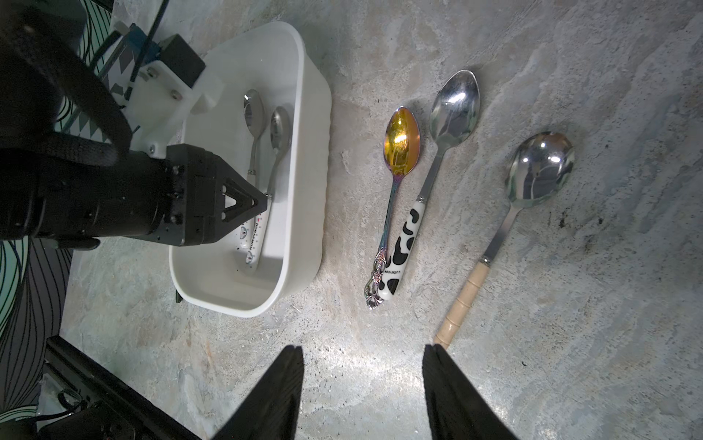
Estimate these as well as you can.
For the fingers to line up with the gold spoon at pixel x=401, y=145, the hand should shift 3.7 centimeters to the right.
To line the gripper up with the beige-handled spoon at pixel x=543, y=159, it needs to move 11.8 centimeters to the right.
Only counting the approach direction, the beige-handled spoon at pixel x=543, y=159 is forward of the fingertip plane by 9.3 centimeters.
